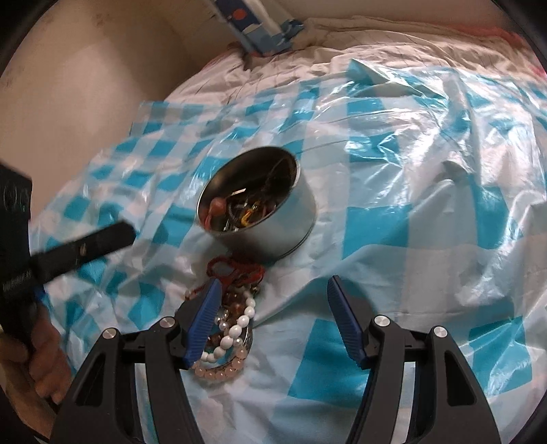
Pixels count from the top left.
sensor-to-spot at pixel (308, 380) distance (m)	0.10
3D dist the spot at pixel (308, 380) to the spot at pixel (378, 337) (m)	0.06
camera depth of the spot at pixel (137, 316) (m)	0.19
